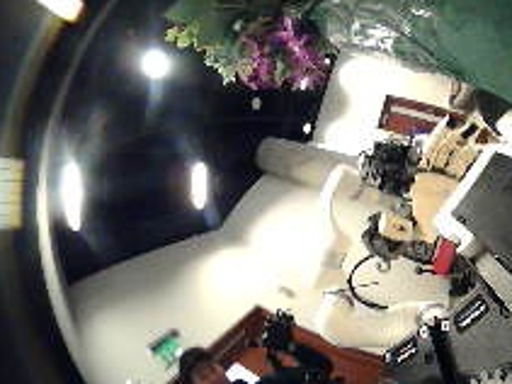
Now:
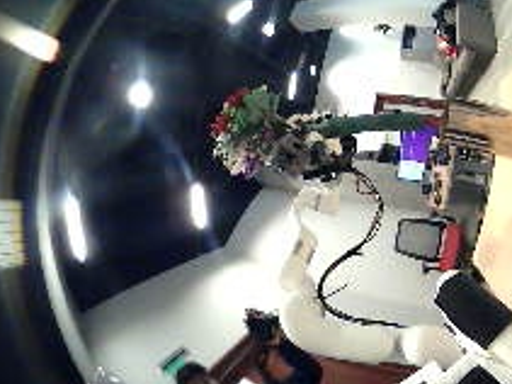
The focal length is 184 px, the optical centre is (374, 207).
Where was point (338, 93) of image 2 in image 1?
[350, 91]
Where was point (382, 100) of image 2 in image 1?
[391, 103]
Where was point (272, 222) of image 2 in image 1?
[271, 208]
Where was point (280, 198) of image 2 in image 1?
[280, 185]
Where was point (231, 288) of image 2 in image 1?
[225, 270]
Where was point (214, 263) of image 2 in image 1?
[209, 245]
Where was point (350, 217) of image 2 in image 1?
[350, 213]
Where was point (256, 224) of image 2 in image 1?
[253, 209]
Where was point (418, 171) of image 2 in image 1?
hidden
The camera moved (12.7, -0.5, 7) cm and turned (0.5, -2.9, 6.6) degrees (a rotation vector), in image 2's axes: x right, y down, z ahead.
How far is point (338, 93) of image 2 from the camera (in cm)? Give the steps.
In image 1: (350, 91)
Lens distortion: too large to triangulate
Depth by eye ~ 384.7 cm
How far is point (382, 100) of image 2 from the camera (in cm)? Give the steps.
In image 1: (391, 103)
Lens distortion: too large to triangulate
Depth by eye ~ 369.7 cm
